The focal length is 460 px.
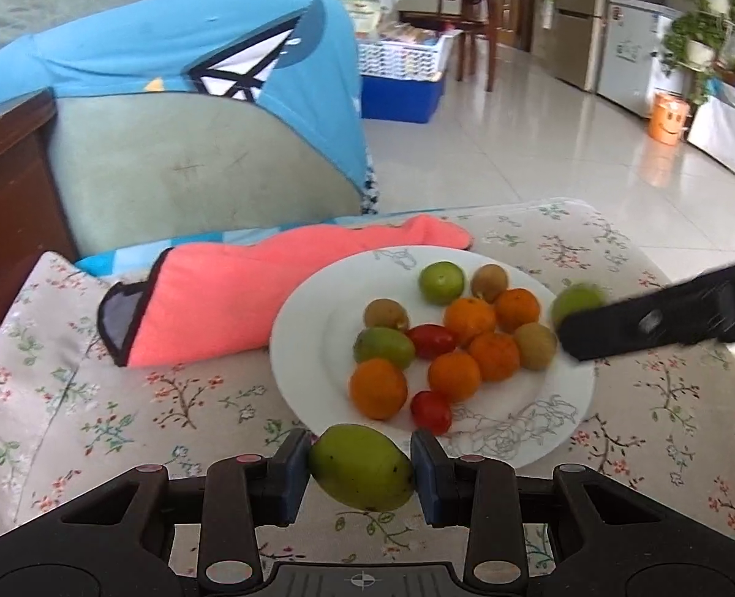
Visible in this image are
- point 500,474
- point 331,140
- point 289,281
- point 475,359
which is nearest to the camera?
point 500,474

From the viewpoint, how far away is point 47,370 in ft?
0.865

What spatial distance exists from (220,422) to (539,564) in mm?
189

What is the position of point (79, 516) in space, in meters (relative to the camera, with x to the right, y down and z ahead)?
(-0.056, 0.041, 0.068)

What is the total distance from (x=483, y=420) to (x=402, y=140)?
1497mm

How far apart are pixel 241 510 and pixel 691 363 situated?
343mm

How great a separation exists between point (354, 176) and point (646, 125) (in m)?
2.520

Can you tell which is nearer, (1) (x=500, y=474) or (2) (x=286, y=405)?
(1) (x=500, y=474)

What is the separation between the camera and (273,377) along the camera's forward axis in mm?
279

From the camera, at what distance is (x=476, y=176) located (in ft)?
4.431

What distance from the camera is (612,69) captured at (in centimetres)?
233.7

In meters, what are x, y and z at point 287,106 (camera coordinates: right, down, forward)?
(-0.071, -0.174, 0.382)

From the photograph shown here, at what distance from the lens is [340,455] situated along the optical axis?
5.28 inches

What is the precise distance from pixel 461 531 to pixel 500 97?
2.488 metres

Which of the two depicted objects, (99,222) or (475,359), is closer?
(475,359)

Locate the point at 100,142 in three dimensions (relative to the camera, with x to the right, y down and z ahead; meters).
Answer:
(-0.257, -0.156, 0.371)

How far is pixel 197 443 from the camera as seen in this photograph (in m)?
0.236

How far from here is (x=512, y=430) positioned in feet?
0.760

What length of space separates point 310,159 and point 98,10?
83.1 centimetres

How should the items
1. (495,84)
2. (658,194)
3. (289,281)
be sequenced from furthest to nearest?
(495,84) → (658,194) → (289,281)

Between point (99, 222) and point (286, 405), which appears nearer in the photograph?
point (286, 405)

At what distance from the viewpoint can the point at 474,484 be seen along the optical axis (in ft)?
0.329

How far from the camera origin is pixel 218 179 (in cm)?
41.8
